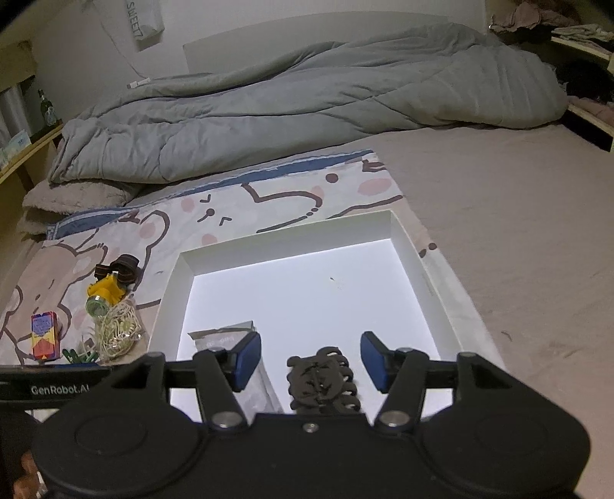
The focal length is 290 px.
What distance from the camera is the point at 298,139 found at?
0.680 meters

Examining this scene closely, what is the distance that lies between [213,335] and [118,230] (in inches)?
18.15

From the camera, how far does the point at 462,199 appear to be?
0.467 m

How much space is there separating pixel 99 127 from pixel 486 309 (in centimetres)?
106.0

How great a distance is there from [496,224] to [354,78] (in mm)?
558

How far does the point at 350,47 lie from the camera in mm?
808

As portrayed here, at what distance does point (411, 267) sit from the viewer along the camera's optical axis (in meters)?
0.338

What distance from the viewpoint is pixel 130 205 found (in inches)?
28.45

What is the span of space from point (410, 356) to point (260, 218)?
45.0cm

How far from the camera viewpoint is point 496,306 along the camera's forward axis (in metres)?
0.308

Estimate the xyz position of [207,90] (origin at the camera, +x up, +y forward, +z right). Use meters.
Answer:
(0.618, 0.811, -0.370)

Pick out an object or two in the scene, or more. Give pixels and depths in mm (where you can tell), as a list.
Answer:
- shallow white box (276, 246): 402 mm
- colourful small carton (44, 336)

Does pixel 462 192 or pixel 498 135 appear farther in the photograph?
pixel 498 135

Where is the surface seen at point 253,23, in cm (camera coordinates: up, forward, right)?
(98.9, 83.1, -24.4)

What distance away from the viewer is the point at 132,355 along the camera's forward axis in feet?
1.085

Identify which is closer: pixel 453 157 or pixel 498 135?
pixel 453 157

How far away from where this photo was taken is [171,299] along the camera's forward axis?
13.72 inches

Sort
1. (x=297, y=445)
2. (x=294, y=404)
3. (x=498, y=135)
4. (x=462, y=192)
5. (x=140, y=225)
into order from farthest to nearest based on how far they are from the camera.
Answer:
(x=498, y=135)
(x=140, y=225)
(x=462, y=192)
(x=294, y=404)
(x=297, y=445)
